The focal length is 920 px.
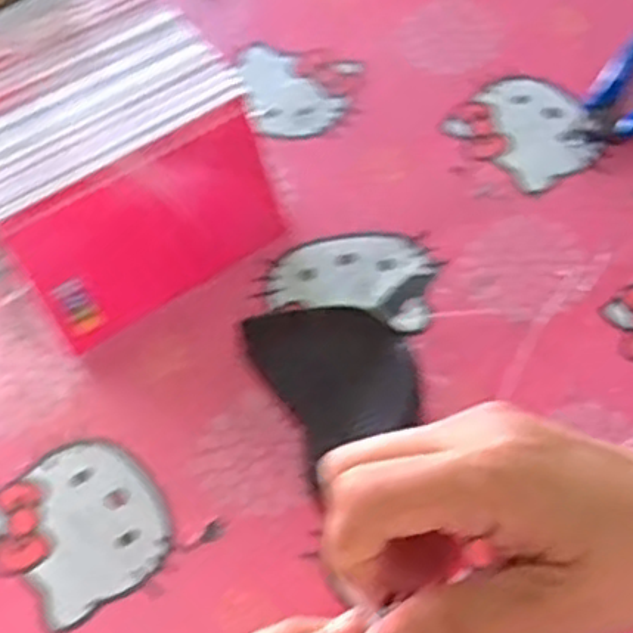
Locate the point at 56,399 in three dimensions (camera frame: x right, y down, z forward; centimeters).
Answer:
(-12.3, 4.0, 44.2)

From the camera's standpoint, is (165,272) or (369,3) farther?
(369,3)

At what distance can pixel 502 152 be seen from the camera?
0.516 m

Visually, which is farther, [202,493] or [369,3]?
[369,3]

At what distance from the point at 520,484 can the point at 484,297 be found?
0.237 m

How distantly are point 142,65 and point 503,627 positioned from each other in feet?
1.092

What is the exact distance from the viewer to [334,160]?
516 millimetres

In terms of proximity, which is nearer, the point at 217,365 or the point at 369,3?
the point at 217,365

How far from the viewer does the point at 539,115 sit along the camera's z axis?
20.69 inches

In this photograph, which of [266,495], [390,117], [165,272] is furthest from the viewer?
[390,117]

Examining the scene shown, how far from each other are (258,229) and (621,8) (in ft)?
0.901

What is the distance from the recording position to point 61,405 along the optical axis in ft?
1.446

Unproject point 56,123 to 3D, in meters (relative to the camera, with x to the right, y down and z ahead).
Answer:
(-0.121, -0.090, 0.446)

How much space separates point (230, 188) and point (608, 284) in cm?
19.6

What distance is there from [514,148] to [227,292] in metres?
0.181

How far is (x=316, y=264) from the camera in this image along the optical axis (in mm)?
480

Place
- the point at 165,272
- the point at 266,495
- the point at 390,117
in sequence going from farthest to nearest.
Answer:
the point at 390,117, the point at 165,272, the point at 266,495

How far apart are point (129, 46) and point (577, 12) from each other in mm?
285

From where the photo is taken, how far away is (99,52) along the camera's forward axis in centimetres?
46.9

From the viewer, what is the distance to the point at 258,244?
484 millimetres

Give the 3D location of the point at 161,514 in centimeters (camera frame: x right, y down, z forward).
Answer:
(-6.9, 8.9, 41.0)

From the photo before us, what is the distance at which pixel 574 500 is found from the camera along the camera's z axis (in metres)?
0.235

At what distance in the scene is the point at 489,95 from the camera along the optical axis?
53.7 cm
